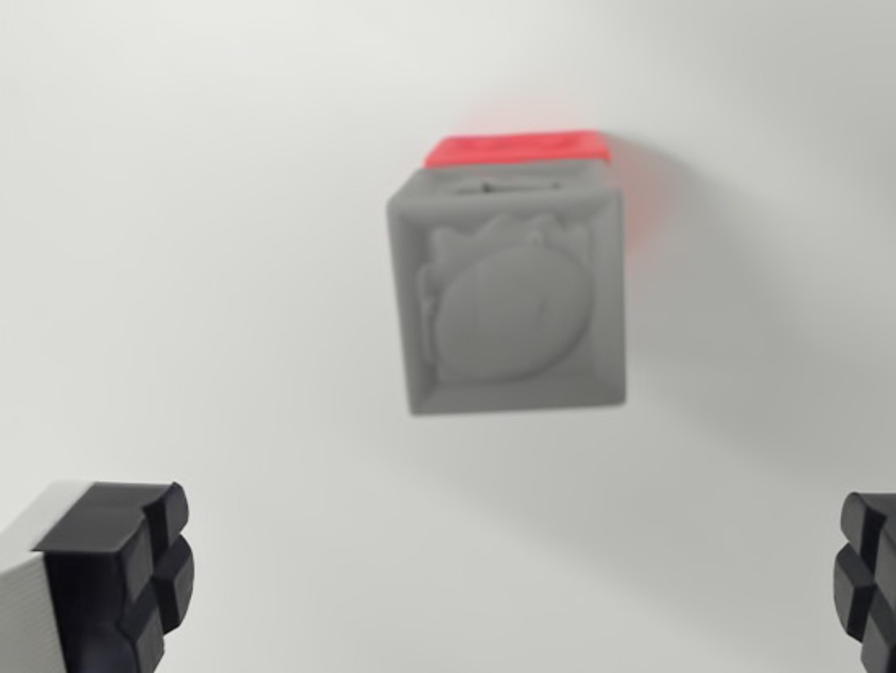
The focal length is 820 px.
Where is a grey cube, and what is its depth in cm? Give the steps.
Location: (506, 250)
Opposite edges: (397, 293), (622, 280)
Apparent span = √((622 - 397)² + (293 - 280)²) = 225 px
True span ≈ 5.4 cm
Distance = focal length · true span / apparent span = 820 · 5.4 / 225 = 19.7 cm
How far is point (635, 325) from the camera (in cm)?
30.8
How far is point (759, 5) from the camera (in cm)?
27.6
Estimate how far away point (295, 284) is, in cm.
30.5
